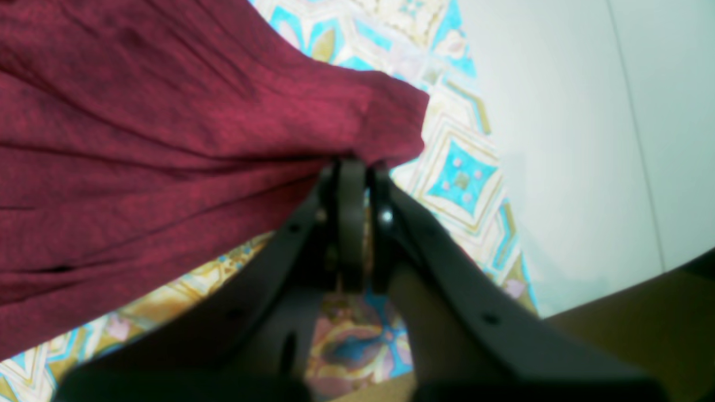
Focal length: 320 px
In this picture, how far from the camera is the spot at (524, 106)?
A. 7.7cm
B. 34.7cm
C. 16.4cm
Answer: C
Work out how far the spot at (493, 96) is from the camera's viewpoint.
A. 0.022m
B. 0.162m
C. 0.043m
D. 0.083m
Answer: B
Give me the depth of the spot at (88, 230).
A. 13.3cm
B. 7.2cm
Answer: A
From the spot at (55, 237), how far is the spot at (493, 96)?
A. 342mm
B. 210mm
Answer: B
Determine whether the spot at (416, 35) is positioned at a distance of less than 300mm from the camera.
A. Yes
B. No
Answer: A
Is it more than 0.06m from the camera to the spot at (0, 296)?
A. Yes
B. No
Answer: A
